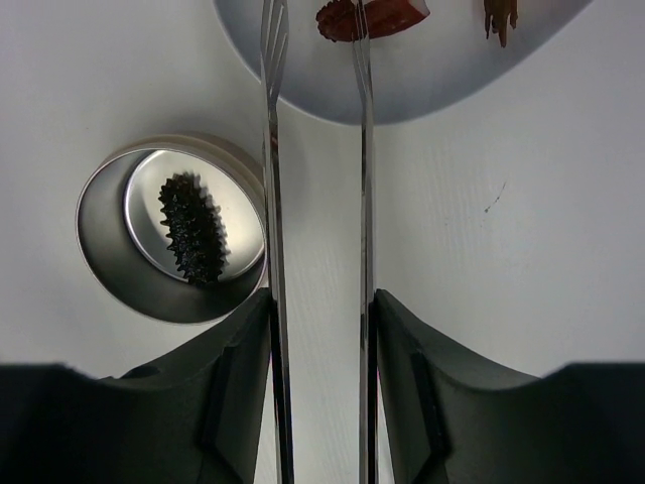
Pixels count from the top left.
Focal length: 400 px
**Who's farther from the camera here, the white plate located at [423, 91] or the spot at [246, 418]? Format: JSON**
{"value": "white plate located at [423, 91]"}

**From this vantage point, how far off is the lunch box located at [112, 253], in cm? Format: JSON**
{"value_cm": 25}

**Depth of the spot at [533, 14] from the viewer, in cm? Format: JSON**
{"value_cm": 20}

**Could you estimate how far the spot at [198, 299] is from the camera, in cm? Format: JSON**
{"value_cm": 27}

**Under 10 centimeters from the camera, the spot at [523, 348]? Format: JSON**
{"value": false}

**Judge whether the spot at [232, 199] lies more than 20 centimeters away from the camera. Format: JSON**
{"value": true}

